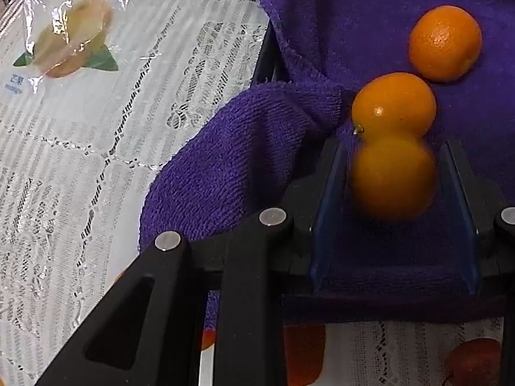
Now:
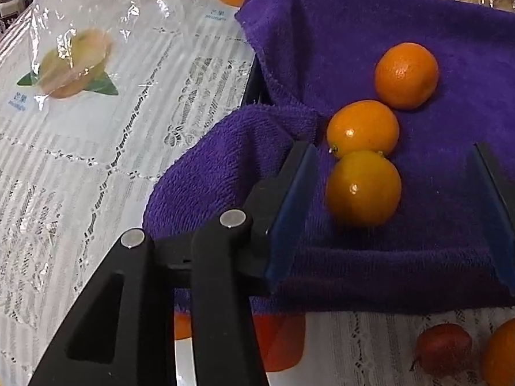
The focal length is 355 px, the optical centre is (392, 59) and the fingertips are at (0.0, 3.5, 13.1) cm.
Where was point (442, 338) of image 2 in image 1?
[477, 357]
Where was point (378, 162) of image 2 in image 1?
[408, 147]
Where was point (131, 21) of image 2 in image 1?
out of view
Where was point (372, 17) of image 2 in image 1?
out of view
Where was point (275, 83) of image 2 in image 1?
[293, 54]
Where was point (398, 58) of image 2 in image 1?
[437, 23]
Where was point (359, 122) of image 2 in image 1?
[389, 98]
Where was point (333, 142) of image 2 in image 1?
[358, 121]
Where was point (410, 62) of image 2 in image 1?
[451, 29]
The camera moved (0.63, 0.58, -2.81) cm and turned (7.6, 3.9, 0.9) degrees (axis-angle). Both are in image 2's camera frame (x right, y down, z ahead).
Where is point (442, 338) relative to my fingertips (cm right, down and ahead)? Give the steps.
In image 1: (477, 357)
Lens distortion: too large to triangulate
Depth by eye ≈ 10.3 cm
Right of the camera ≈ 1.9 cm
Down from the camera ≈ 10.6 cm
From the fingertips = (right, down, depth) − fingertips = (1.9, 10.6, 10.3) − (0.0, 3.5, 13.1) = (1.9, 7.1, -2.8) cm
Between the fingers? no
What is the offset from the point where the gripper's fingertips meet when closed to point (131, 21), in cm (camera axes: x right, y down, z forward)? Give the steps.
In image 1: out of view, so can't triangulate
Depth by eye ≈ 18.7 cm
Right of the camera ≈ -17.3 cm
Down from the camera ≈ -2.5 cm
From the fingertips = (right, down, depth) − fingertips = (-17.3, -2.5, 18.7) − (0.0, 3.5, 13.1) = (-17.3, -6.0, 5.6) cm
Between the fingers? no
